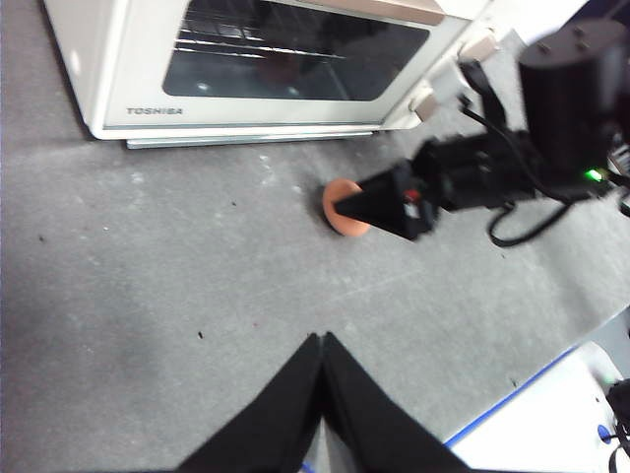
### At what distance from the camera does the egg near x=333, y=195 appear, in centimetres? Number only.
42.4

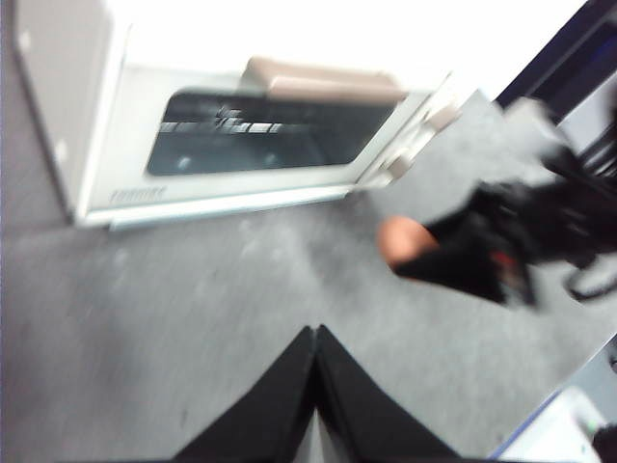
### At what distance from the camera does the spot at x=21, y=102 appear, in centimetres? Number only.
39.6

